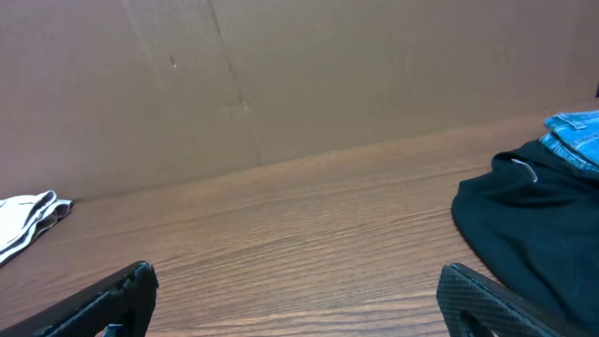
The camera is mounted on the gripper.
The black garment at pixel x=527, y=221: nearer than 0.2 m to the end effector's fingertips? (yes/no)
No
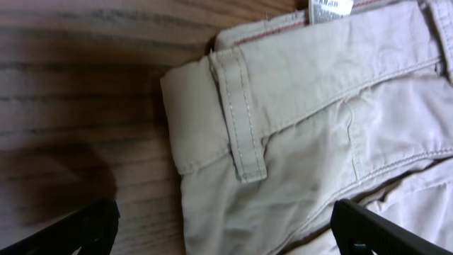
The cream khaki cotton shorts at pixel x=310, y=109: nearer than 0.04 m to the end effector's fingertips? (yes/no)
No
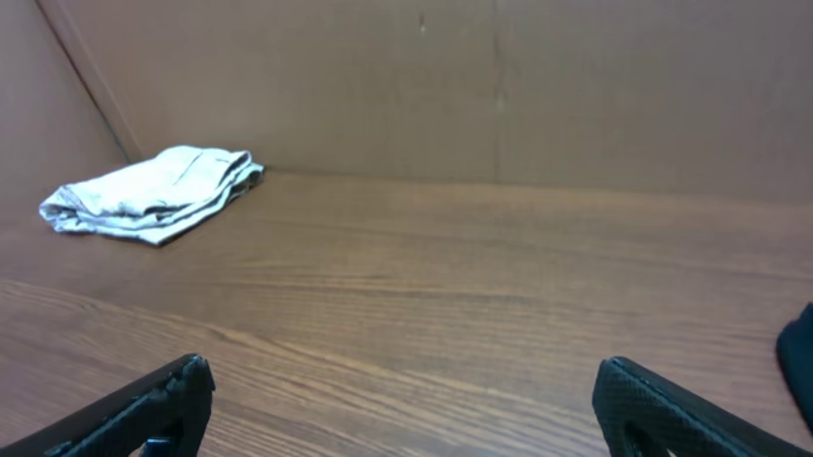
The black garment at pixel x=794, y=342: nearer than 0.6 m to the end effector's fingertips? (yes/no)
Yes
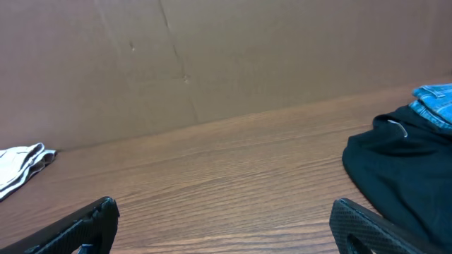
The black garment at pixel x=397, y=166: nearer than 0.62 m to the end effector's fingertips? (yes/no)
Yes
